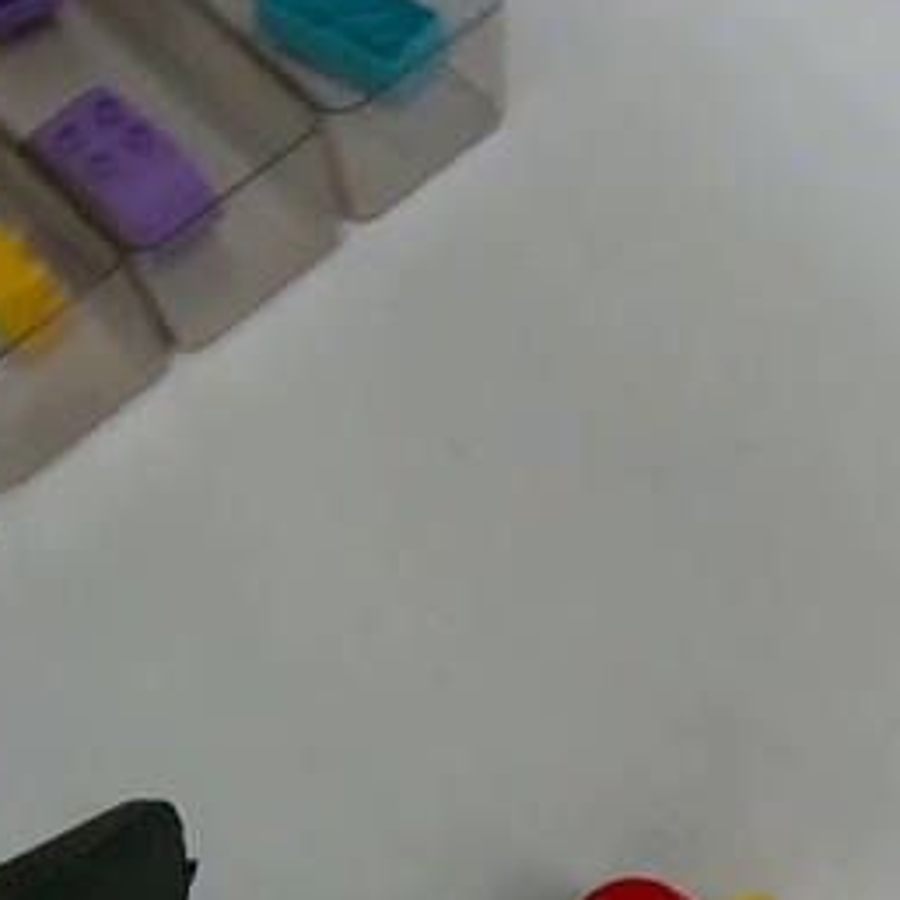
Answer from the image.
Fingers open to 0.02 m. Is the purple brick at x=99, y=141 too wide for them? Yes
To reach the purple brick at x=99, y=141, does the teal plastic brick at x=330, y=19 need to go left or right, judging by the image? Left
